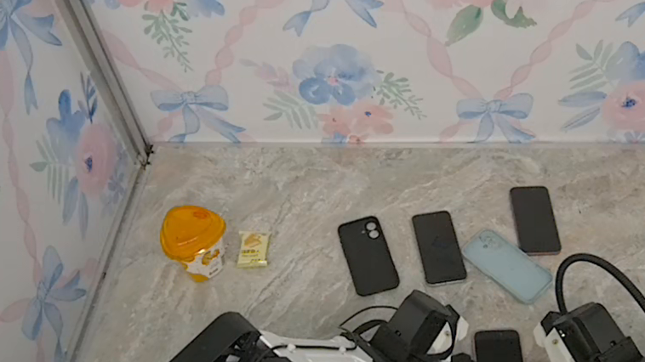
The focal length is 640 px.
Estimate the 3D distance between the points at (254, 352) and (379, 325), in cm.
24.8
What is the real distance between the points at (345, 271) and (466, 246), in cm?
20.8
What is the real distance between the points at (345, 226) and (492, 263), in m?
0.263
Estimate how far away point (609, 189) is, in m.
1.174
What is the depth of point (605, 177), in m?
1.193
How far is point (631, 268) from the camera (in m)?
1.063
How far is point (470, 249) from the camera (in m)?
1.078
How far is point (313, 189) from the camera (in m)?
1.172
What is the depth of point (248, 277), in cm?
104.9
